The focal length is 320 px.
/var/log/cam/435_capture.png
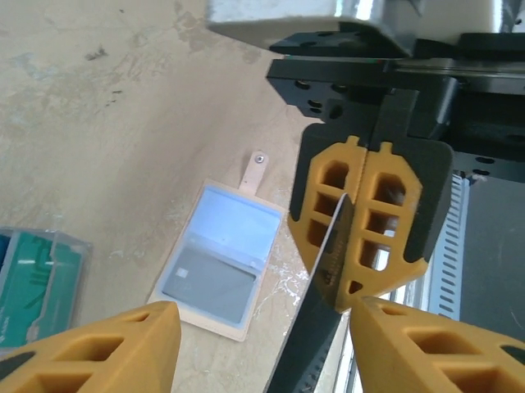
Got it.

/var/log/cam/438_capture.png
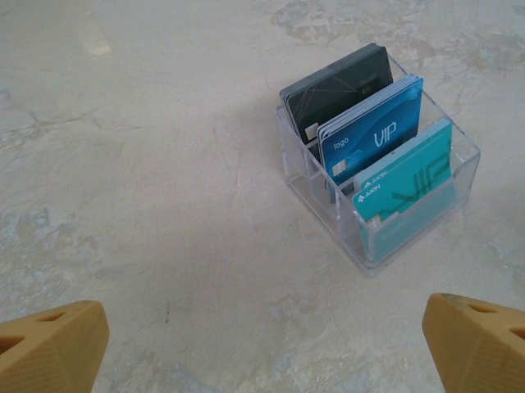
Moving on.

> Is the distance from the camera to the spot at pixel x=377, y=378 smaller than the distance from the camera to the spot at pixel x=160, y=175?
yes
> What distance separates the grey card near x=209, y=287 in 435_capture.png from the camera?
It's about 33.7 centimeters away.
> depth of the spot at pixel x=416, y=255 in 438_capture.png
It's about 22.7 centimeters away.
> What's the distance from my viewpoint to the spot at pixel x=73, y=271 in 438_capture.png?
It's about 22.9 centimeters away.
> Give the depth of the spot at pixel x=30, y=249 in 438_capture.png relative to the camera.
I'd say 23.8 centimeters.
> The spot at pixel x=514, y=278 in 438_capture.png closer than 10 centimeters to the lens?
no
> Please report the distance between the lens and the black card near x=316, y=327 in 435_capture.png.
Depth: 10.8 centimeters.
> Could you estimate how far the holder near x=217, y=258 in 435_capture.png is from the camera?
Close to 35.1 centimeters.
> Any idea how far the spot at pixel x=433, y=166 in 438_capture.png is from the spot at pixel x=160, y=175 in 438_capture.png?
About 20.7 centimeters.
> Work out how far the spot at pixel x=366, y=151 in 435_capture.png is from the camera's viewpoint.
The depth is 11.0 centimeters.
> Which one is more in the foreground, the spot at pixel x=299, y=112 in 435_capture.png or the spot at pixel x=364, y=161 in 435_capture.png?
The spot at pixel x=364, y=161 in 435_capture.png is nearer the lens.
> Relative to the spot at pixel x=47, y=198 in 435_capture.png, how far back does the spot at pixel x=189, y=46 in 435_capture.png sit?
About 13.5 centimeters further away.
